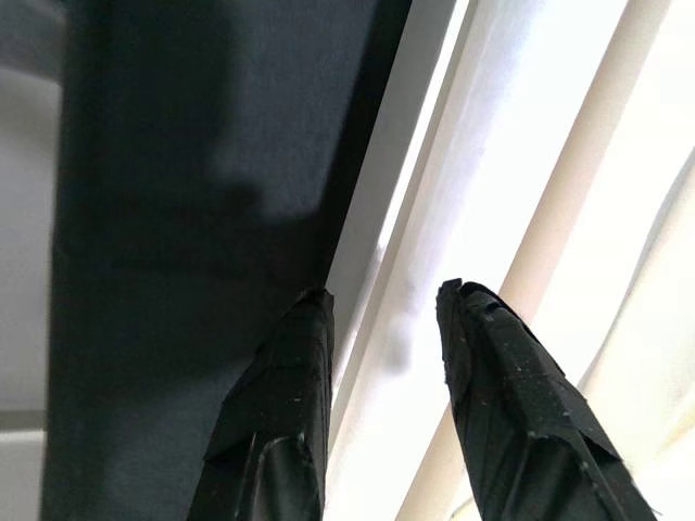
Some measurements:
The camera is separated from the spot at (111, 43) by 11.7 centimetres.
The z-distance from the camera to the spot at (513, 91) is 12.3 centimetres.
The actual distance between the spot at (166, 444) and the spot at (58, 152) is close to 10.4 centimetres.
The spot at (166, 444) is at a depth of 15.9 centimetres.
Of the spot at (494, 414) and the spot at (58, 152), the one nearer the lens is the spot at (494, 414).
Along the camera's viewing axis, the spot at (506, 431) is 6.8 centimetres out.
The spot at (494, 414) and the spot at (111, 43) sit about 12.6 centimetres from each other.
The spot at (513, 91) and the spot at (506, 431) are 9.2 centimetres apart.
